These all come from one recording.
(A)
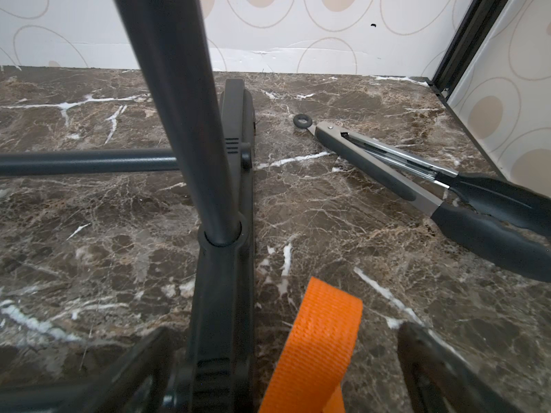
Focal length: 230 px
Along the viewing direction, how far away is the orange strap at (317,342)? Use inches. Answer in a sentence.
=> As far as I can tell, the orange strap at (317,342) is 3.6 inches from the camera.
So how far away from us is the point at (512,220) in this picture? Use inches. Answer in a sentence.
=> The camera sees the point at (512,220) at a depth of 7.5 inches.
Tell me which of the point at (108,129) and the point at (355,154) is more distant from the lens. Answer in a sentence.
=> Of the point at (108,129) and the point at (355,154), the camera is farther from the point at (108,129).
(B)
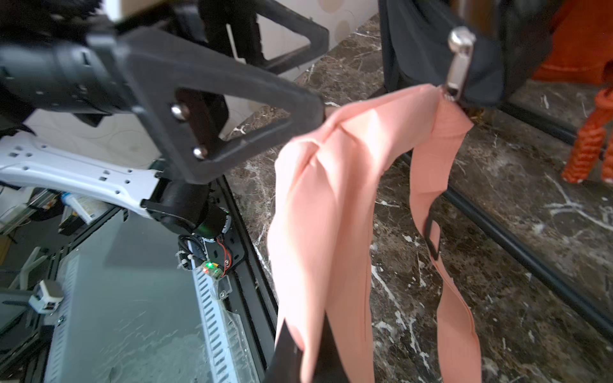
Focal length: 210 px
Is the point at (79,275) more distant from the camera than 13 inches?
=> yes
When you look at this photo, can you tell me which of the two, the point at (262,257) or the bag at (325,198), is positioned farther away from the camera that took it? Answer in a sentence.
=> In terms of distance to the camera, between the point at (262,257) and the bag at (325,198) the larger belongs to the point at (262,257).
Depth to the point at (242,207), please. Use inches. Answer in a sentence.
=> From the viewpoint of this photo, the point at (242,207) is 18.0 inches away.
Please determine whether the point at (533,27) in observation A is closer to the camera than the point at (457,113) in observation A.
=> yes
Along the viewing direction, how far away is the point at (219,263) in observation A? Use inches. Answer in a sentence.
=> Relative to the camera, the point at (219,263) in observation A sits at a depth of 5.4 inches.
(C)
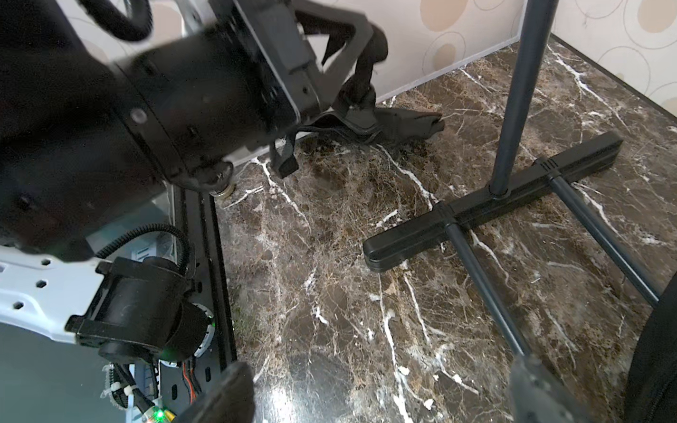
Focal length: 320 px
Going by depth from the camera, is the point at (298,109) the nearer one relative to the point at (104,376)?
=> yes
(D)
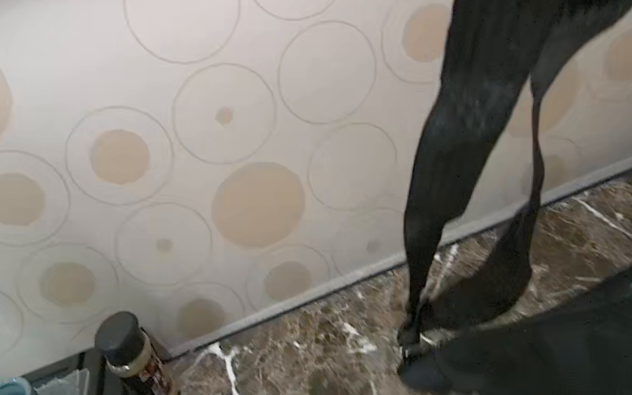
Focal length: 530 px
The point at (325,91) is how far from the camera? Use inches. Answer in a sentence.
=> Seen from the camera, the point at (325,91) lies at a depth of 21.1 inches.
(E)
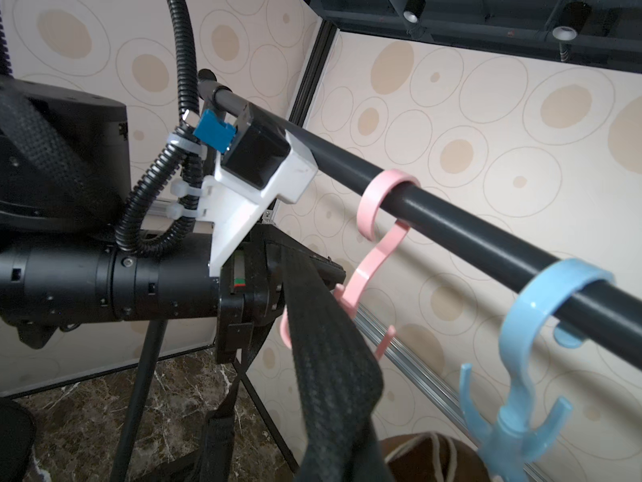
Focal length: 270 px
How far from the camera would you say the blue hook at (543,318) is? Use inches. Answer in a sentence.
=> The blue hook at (543,318) sits 3.3 inches from the camera.
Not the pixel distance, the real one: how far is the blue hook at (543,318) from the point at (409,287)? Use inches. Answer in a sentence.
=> The distance separating the blue hook at (543,318) and the point at (409,287) is roughly 17.8 inches.
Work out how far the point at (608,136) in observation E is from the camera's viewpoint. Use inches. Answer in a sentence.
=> Measured from the camera, the point at (608,136) in observation E is 13.0 inches away.
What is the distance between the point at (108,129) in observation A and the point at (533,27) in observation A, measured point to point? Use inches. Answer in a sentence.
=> The actual distance between the point at (108,129) in observation A and the point at (533,27) in observation A is close to 20.7 inches.
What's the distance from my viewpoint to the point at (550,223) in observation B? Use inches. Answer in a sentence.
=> The z-distance from the camera to the point at (550,223) in observation B is 10.3 inches.
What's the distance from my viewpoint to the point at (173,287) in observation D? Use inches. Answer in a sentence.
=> The distance from the camera to the point at (173,287) in observation D is 24.1 inches.
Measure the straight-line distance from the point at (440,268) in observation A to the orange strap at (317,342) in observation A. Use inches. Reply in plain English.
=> Straight-line distance, the point at (440,268) in observation A to the orange strap at (317,342) in observation A: 5.7 inches.
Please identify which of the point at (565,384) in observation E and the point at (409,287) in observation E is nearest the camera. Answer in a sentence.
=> The nearer to the camera, of the point at (565,384) in observation E and the point at (409,287) in observation E, is the point at (565,384) in observation E.
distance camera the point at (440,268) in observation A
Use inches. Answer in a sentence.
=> The point at (440,268) in observation A sits 7.0 inches from the camera.
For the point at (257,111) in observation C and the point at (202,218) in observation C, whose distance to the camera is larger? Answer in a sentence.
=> Of the point at (257,111) in observation C and the point at (202,218) in observation C, the one with the larger depth is the point at (202,218) in observation C.
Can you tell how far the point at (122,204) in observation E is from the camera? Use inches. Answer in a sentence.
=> As far as I can tell, the point at (122,204) in observation E is 6.1 inches from the camera.
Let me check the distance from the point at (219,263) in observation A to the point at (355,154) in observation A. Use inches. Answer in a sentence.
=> The segment joining the point at (219,263) in observation A and the point at (355,154) in observation A has a length of 6.6 inches.
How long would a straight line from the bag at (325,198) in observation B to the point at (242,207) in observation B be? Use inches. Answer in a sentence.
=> A string stretched from the bag at (325,198) in observation B to the point at (242,207) in observation B would measure 15.7 inches.
